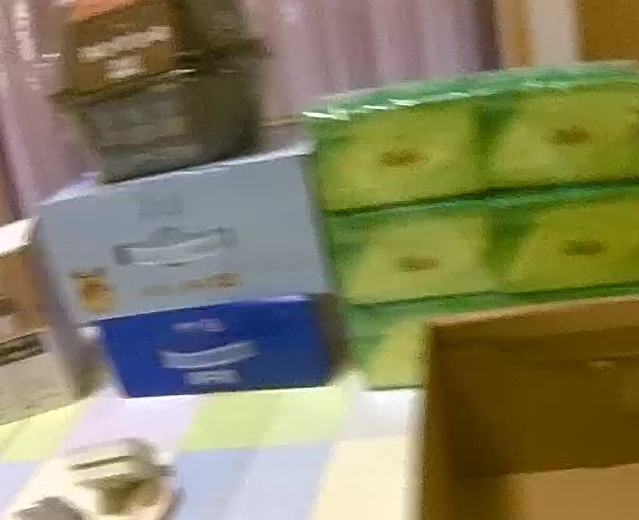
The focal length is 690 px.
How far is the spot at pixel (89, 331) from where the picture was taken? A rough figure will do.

33in

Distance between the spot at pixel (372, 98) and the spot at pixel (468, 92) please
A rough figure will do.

3in

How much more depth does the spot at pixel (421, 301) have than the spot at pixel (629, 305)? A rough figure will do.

6in

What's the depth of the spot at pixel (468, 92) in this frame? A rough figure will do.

19in

